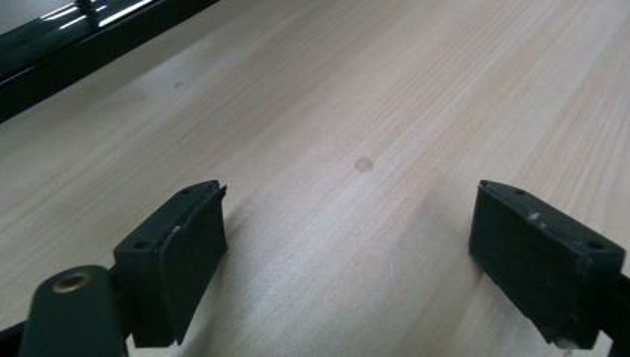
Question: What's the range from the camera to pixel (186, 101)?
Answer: 13.1 cm

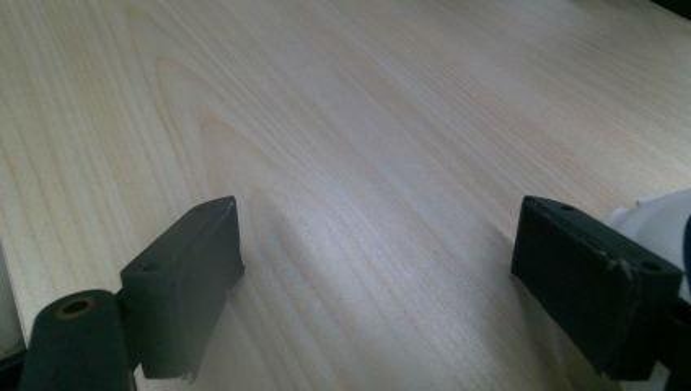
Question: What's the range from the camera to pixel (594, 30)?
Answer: 15.2 cm

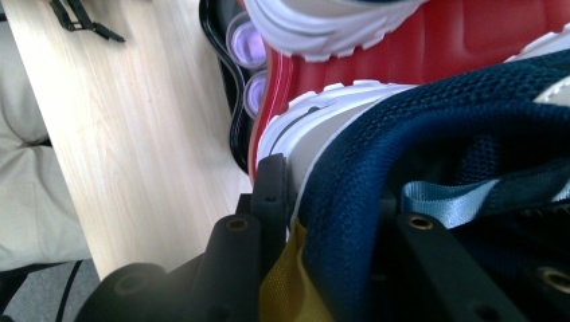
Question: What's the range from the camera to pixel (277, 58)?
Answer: 17.2 cm

